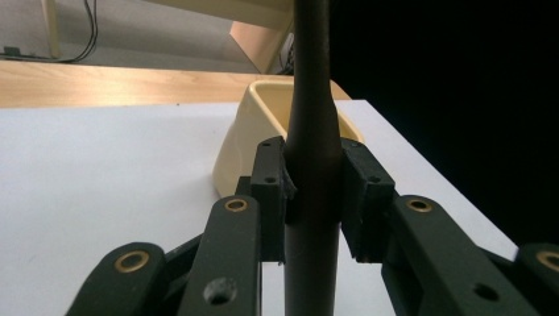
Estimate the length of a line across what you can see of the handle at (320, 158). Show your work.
True size: about 1.8 cm
Edges: (286, 158), (342, 158)
Size in the image = 342 - 286 = 56 px
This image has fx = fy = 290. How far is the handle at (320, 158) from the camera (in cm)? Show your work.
Distance = focal length * true size / size in the image = 290 * 1.8 / 56 = 9.3 cm
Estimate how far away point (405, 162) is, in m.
0.48
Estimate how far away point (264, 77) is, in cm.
52.9
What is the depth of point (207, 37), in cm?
204.4
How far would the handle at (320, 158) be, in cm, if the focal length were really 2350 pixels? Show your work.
Distance = focal length * true size / size in the image = 2350 * 1.8 / 56 = 75.5 cm
